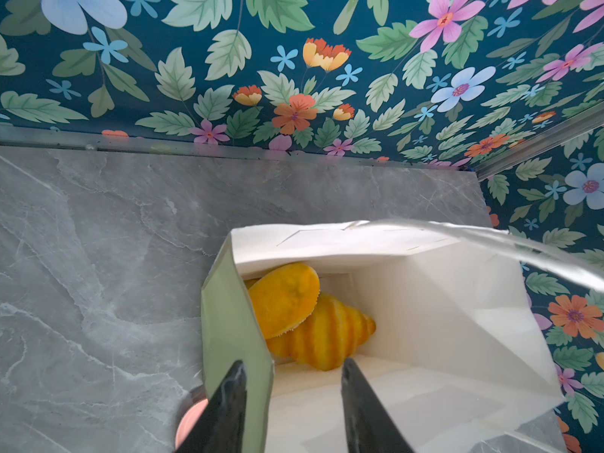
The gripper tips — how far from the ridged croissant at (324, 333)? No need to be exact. Around 200 mm.
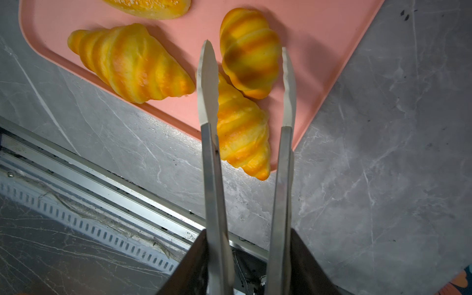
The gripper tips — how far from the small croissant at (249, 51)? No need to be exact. Around 155 mm.
